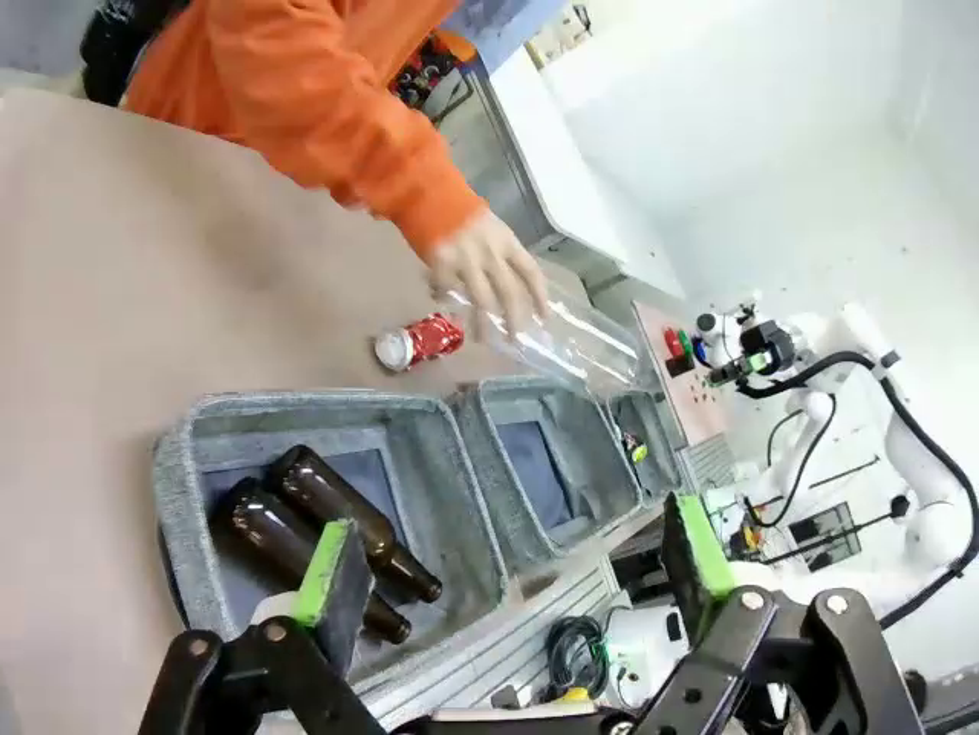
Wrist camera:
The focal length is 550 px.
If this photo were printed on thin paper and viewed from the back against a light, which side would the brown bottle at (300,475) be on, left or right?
right
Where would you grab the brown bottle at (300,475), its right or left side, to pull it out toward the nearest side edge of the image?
left
